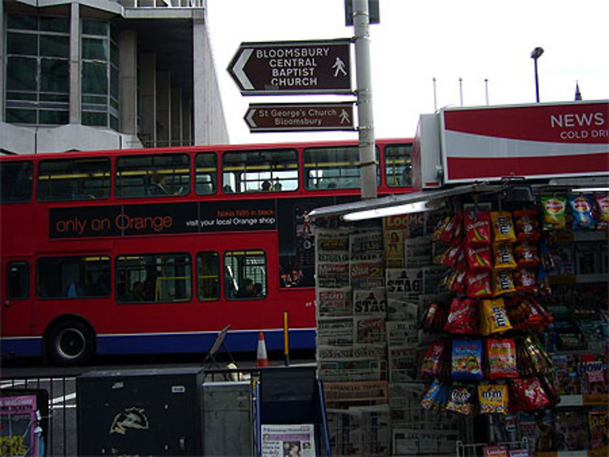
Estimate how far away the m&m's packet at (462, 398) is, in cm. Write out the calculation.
Opposite edges: (460, 384), (460, 414)
Real span ≈ 22.7 cm
Span in the image = 414 − 384 = 30 px
Focal length ≈ 580 px
Distance from the camera = focal length × real span / span in the image = 580 × 22.7 / 30 = 438.9 cm
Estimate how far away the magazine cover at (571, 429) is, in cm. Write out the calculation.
Opposite edges: (571, 408), (571, 450)
Real span ≈ 35.3 cm
Span in the image = 450 − 408 = 42 px
Distance from the camera = focal length × real span / span in the image = 580 × 35.3 / 42 = 487.5 cm
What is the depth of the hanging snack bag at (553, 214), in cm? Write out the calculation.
Opposite edges: (553, 195), (553, 229)
Real span ≈ 26.1 cm
Span in the image = 229 − 195 = 34 px
Distance from the camera = focal length × real span / span in the image = 580 × 26.1 / 34 = 445.2 cm
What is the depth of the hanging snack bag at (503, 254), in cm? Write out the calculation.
Opposite edges: (504, 243), (504, 269)
Real span ≈ 19.5 cm
Span in the image = 269 − 243 = 26 px
Distance from the camera = focal length × real span / span in the image = 580 × 19.5 / 26 = 435.0 cm
